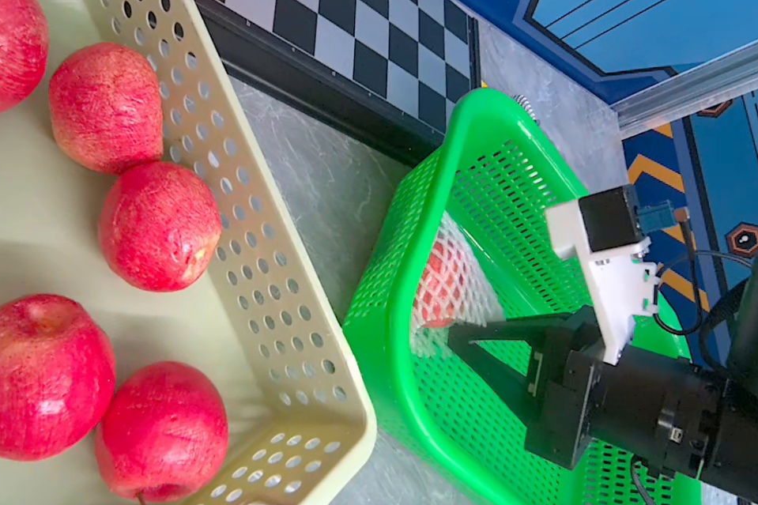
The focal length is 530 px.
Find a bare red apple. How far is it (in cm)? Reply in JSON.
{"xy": [104, 85], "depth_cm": 24.8}
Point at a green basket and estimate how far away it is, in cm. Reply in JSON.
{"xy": [495, 174], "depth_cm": 44.8}
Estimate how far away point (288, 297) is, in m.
0.282
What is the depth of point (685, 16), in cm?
66.3
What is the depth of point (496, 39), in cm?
62.4
